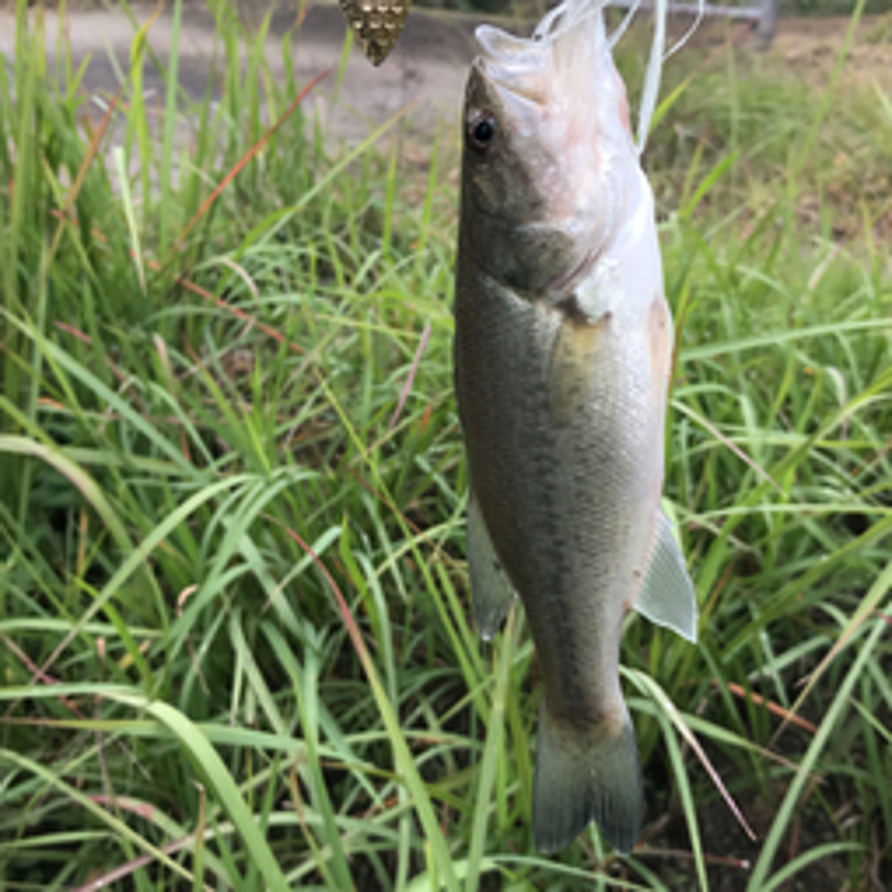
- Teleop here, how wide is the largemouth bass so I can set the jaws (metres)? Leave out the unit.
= 0.039
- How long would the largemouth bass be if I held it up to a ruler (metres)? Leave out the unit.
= 0.153
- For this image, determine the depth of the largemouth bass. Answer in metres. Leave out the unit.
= 0.299
